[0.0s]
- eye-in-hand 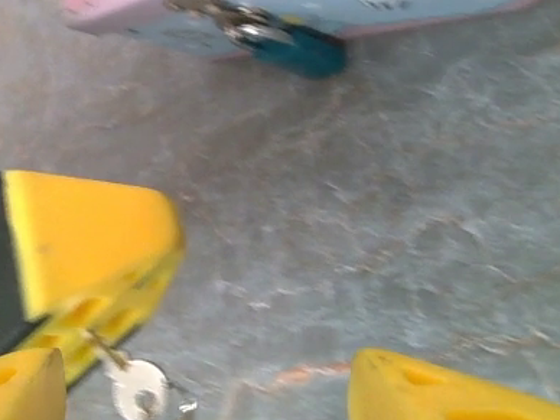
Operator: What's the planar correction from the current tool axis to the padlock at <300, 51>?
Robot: Needs 3.3 centimetres right and 2.1 centimetres up to point at the padlock at <300, 51>.
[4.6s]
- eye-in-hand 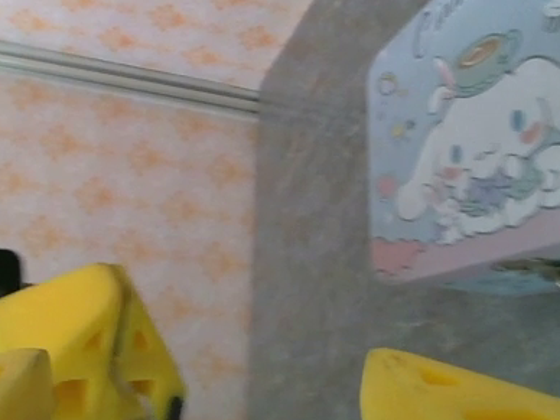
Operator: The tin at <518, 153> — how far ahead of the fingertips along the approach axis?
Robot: Roughly 10.9 centimetres.
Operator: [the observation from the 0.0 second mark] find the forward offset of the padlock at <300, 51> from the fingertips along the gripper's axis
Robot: About 12.6 centimetres.
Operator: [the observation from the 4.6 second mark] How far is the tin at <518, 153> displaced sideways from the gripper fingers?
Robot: About 10.8 centimetres right.
